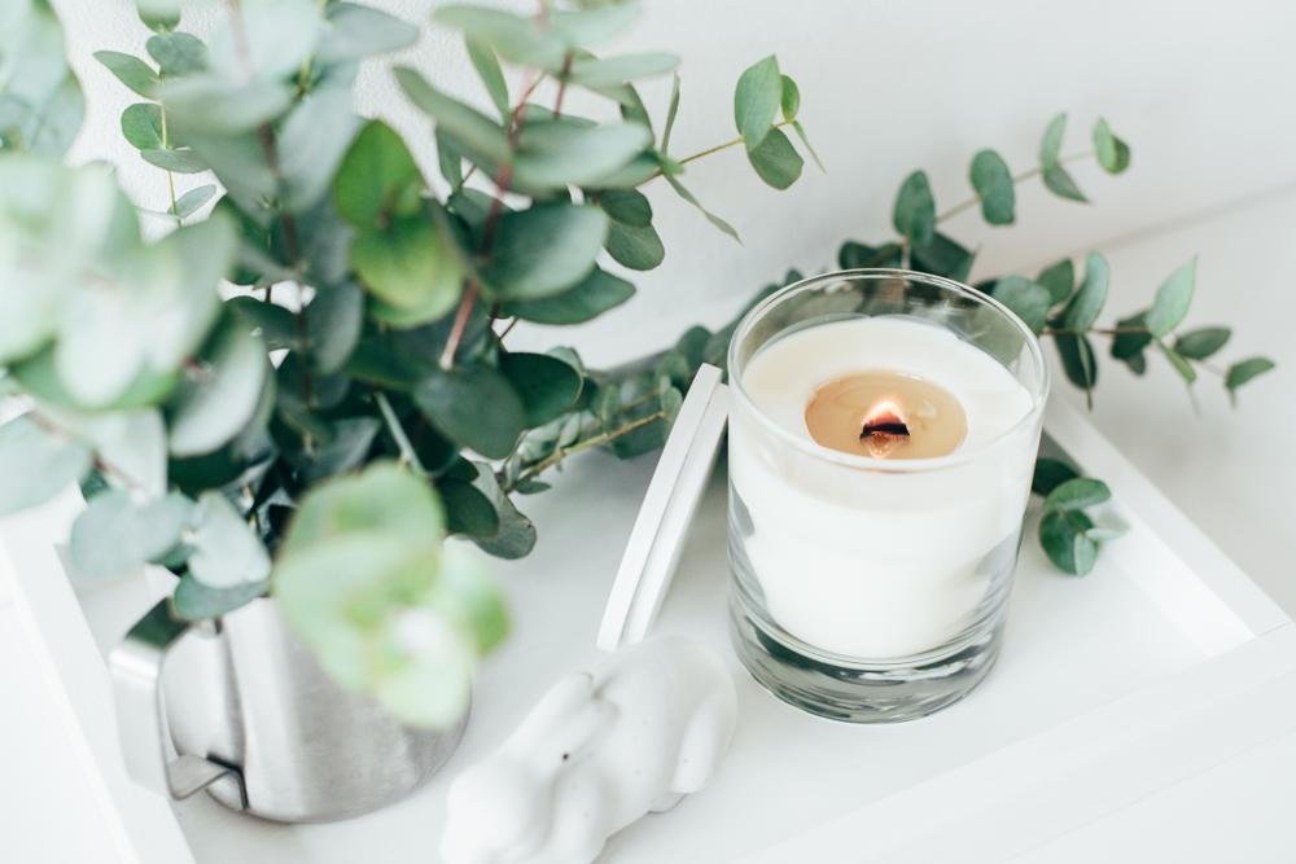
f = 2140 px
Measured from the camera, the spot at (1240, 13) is 75.3 cm away.
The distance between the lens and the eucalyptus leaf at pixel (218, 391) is 43.5 cm.
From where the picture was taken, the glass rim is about 52.4 cm away.
